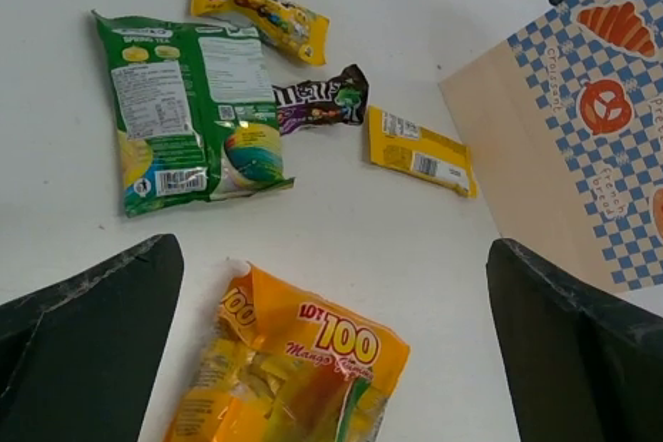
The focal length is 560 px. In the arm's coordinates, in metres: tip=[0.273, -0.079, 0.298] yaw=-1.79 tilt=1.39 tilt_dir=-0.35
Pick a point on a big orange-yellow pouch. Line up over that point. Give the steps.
Big orange-yellow pouch: pixel (271, 434)
Where the gripper would land: (95, 373)
Gap right in the image ~ 0.100 m
Gap up in the image ~ -0.034 m
Image right, in the arm's axes = (cos(yaw), sin(yaw)) = (cos(-1.79), sin(-1.79)) = (-0.217, -0.976)
Image up, in the arm's axes = (-sin(yaw), cos(yaw)) = (0.976, -0.217)
Move = gap right * image right + gap up * image up = 0.100 * (-0.217, -0.976) + (-0.034) * (0.976, -0.217) = (-0.055, -0.090) m
Target = tip + move = (0.273, -0.079) + (-0.055, -0.090) = (0.218, -0.169) m
Length of the move = sqrt((-0.055)**2 + (-0.090)**2) = 0.105 m
Lined up before moving (within 0.02 m)? 0.105 >= 0.02, so no
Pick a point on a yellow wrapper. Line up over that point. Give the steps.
Yellow wrapper: pixel (291, 27)
Where the gripper would land: (95, 373)
Gap right in the image ~ 0.099 m
Gap up in the image ~ 0.303 m
Image right, in the arm's axes = (cos(yaw), sin(yaw)) = (cos(-1.79), sin(-1.79)) = (-0.217, -0.976)
Image up, in the arm's axes = (-sin(yaw), cos(yaw)) = (0.976, -0.217)
Move = gap right * image right + gap up * image up = 0.099 * (-0.217, -0.976) + 0.303 * (0.976, -0.217) = (0.274, -0.162) m
Target = tip + move = (0.273, -0.079) + (0.274, -0.162) = (0.547, -0.241) m
Length of the move = sqrt(0.274**2 + (-0.162)**2) = 0.318 m
Lined up before moving (within 0.02 m)? 0.318 >= 0.02, so no
